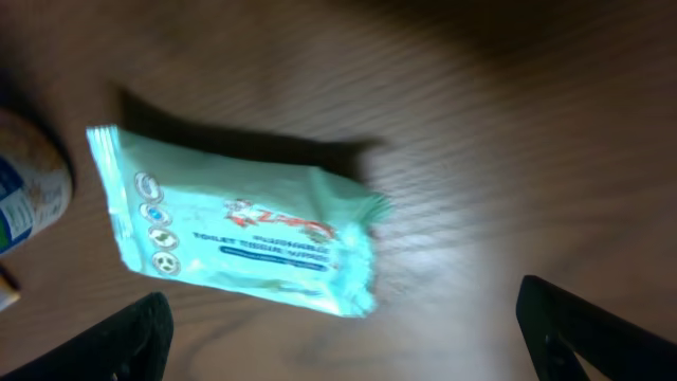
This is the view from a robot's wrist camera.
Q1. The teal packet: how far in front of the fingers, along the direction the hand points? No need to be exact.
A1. roughly 5 centimeters

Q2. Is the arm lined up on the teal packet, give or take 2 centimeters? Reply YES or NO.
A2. NO

